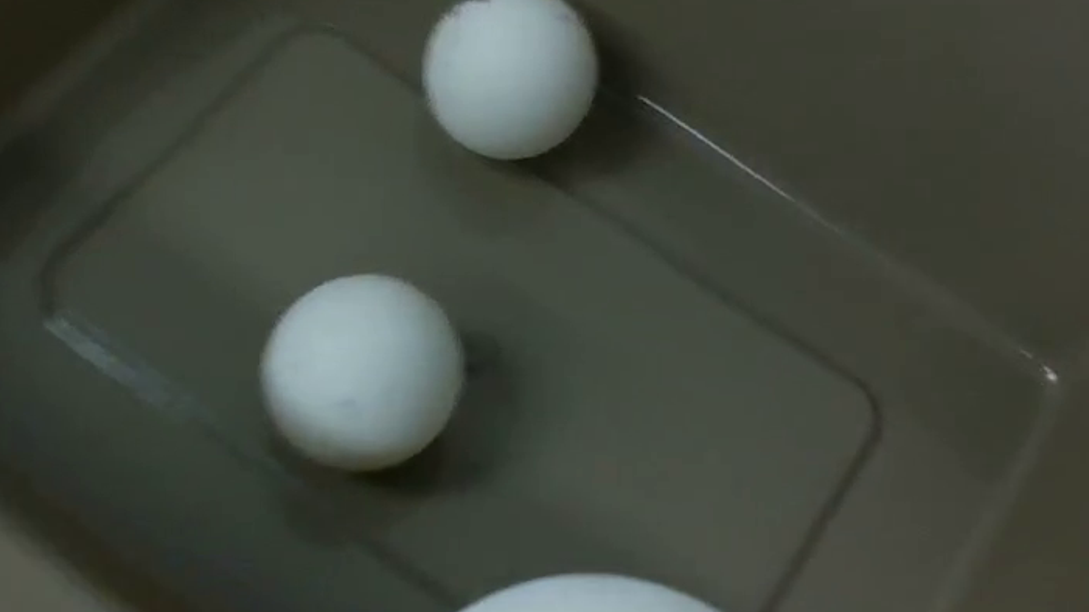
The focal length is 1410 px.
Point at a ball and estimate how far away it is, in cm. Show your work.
Position in the image: (511, 56)
Edges: (432, 114), (589, 32)
Span in pixels = √((589 - 432)² + (114 - 32)²) = 177 px
Physical span ≈ 4.1 cm
Distance from the camera = focal length × physical span / span in pixels = 1410 × 4.1 / 177 = 32.7 cm
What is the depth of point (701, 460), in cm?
32.2
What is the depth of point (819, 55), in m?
0.328
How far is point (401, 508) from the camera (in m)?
0.305
